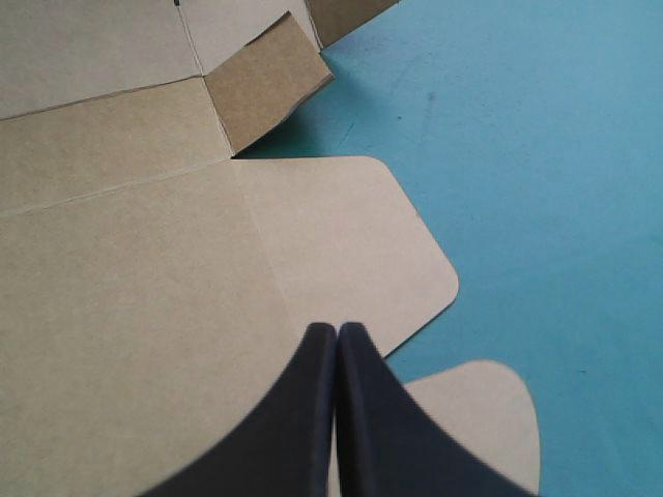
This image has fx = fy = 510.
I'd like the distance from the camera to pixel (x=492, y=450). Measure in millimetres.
About 234 millimetres from the camera.
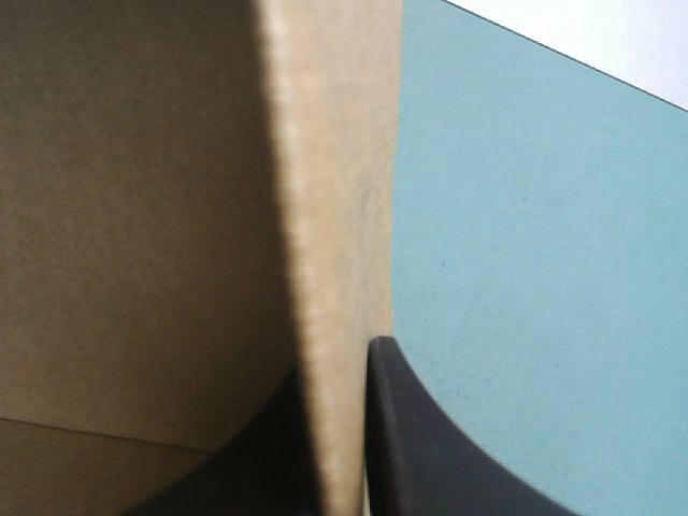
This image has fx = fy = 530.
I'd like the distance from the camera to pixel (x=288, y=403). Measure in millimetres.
About 88 millimetres from the camera.
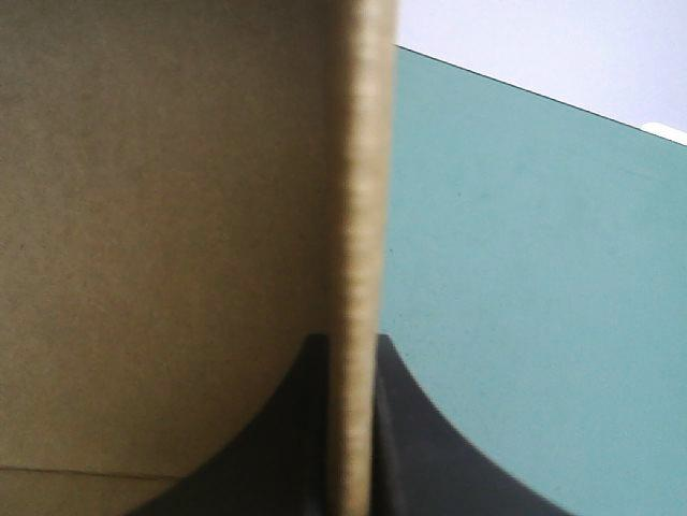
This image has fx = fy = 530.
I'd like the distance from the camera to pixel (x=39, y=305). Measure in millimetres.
About 142 millimetres from the camera.
